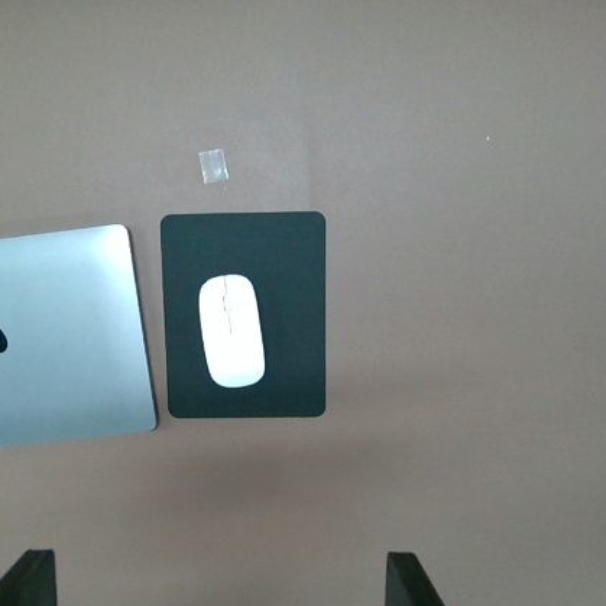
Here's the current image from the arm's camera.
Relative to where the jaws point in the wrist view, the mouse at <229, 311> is 69 mm up.
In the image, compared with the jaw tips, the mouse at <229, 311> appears higher.
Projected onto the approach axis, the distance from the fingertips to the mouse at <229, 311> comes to 392 mm.
